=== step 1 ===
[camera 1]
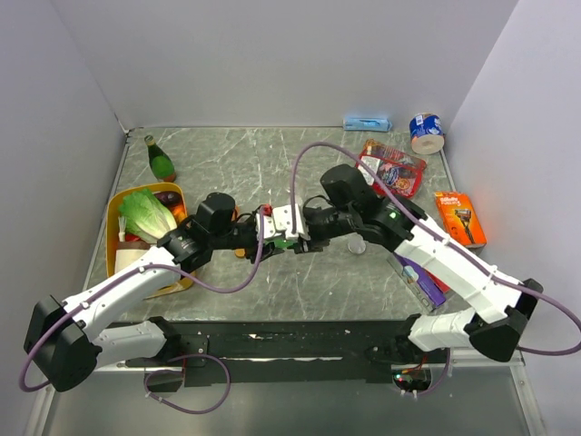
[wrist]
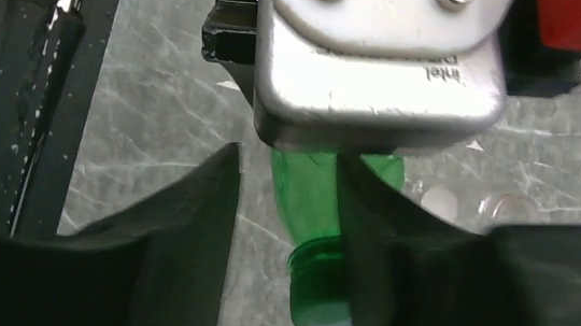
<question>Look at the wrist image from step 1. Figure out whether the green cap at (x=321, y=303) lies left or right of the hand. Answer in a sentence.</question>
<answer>With the gripper as reference, the green cap at (x=321, y=303) sits to the right.</answer>
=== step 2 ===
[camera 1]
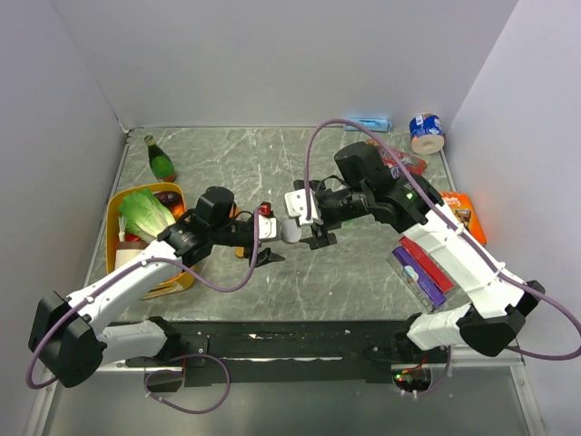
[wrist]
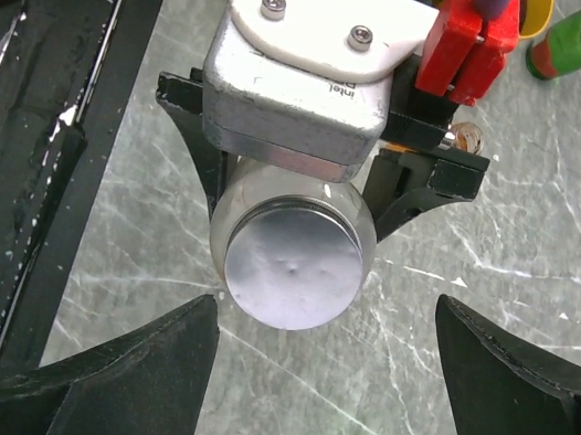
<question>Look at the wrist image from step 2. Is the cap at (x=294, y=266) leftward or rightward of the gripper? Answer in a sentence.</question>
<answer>To bring the tool in line with the cap at (x=294, y=266), nudge it left.</answer>
